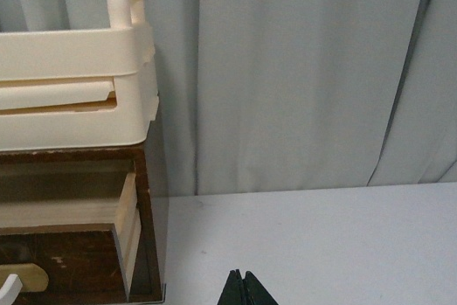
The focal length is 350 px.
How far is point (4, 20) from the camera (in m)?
0.518
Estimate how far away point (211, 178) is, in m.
0.671
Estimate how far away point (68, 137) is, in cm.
33.7
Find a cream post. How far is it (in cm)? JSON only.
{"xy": [121, 7], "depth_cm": 30.8}
